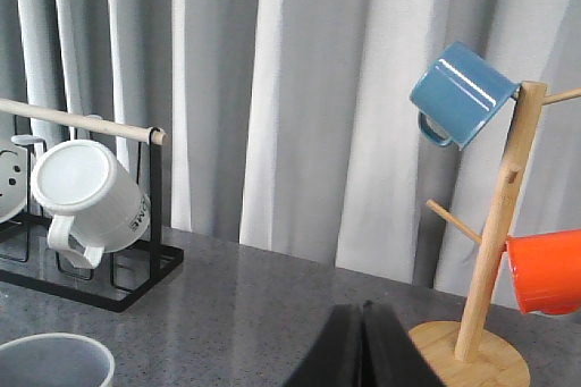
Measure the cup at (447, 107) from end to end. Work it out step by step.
Physical size ~ 8.6 cm
Edges: (424, 134), (486, 63)
Size in pixels = sqrt((486 - 424)**2 + (134 - 63)**2) = 94 px
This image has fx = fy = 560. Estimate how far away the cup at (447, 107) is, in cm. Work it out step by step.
Distance = focal length * physical size / size in pixels = 560 * 8.6 / 94 = 51.2 cm
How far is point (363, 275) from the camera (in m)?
0.717
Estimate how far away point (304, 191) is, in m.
0.737
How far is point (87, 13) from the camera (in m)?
0.724
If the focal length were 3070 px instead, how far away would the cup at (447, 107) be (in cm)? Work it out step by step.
Distance = focal length * physical size / size in pixels = 3070 * 8.6 / 94 = 280.9 cm
